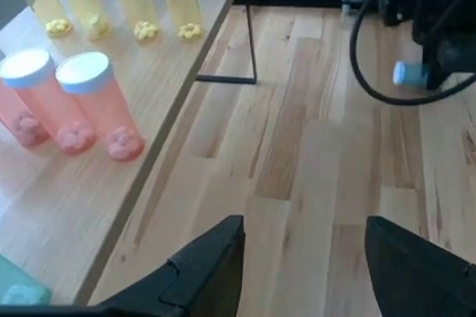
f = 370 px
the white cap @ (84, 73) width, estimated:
1.0 inches
